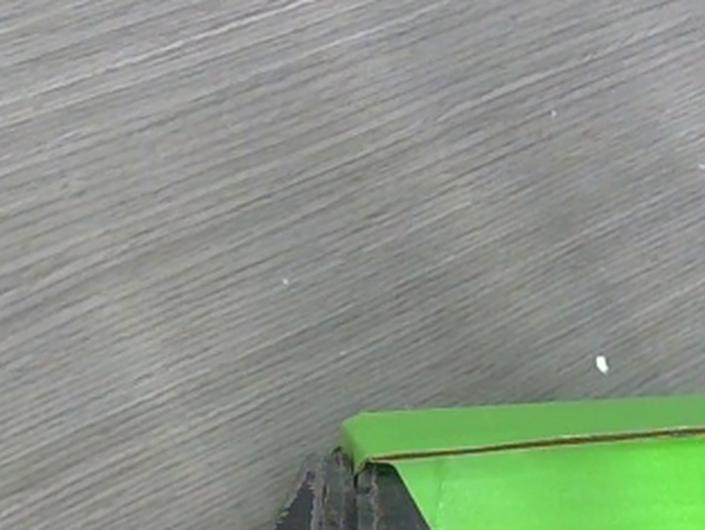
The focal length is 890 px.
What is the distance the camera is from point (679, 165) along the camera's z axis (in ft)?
0.954

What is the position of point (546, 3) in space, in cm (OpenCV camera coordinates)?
(6.5, -8.6, 30.6)

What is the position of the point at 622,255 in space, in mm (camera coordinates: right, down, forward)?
(83, -3, 273)

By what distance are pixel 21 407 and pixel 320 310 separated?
0.082 metres

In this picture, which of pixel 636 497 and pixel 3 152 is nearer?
pixel 636 497

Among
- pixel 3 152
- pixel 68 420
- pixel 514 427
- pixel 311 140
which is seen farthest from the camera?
pixel 311 140

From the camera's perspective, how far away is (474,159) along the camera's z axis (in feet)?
0.907

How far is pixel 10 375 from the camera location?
8.81 inches

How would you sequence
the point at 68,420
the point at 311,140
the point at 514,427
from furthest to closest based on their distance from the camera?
the point at 311,140, the point at 68,420, the point at 514,427

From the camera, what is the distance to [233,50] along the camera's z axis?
27.5cm

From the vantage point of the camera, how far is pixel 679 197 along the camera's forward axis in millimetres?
286

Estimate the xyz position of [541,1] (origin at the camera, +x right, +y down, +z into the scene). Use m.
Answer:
(0.063, -0.087, 0.306)

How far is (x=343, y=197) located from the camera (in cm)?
26.2

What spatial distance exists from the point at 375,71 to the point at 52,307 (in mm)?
121

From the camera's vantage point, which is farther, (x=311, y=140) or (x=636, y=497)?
(x=311, y=140)

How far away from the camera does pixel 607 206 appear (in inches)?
10.99

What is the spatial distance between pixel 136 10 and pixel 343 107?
67mm

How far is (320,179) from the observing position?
10.36 inches

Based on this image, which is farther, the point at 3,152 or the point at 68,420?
the point at 3,152

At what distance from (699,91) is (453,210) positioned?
0.341 feet

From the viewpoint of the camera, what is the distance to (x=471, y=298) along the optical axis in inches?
10.13

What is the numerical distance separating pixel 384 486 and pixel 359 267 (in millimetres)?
132

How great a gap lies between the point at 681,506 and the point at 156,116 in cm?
17.8
